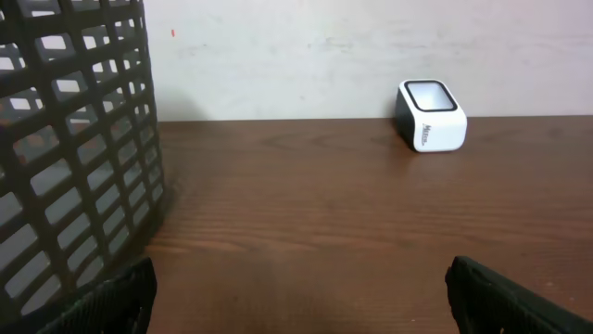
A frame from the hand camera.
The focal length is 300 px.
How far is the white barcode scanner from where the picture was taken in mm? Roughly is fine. Close to 475 mm.
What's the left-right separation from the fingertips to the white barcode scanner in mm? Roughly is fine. Roughly 210 mm to the right.
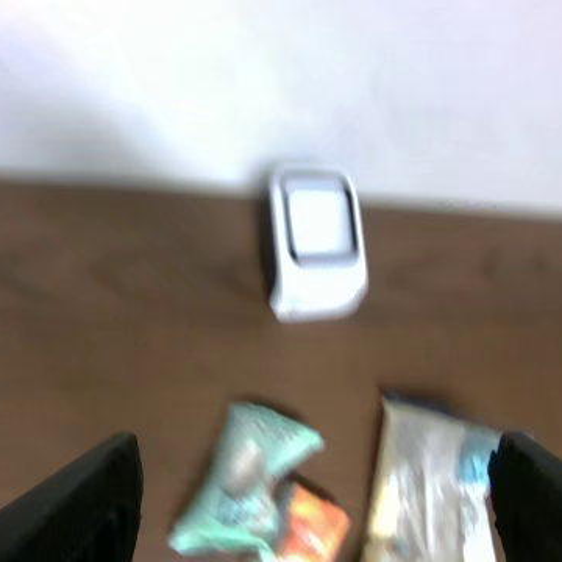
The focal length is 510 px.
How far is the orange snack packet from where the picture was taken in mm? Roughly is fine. Close to 395 mm.
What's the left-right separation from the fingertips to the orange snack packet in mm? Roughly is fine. Roughly 4 mm to the right.
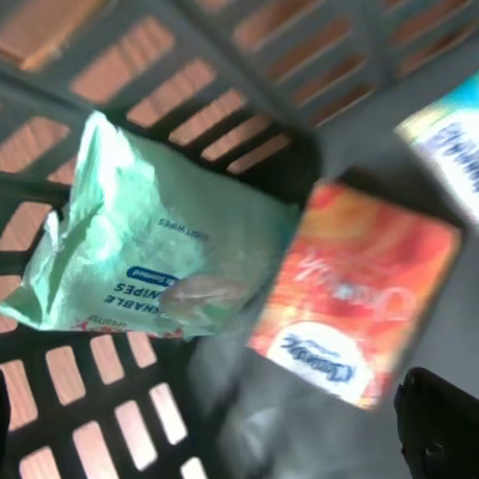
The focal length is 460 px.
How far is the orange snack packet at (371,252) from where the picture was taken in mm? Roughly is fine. Close to 161 mm.
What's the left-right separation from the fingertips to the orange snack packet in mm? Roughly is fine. Roughly 62 mm to the right.
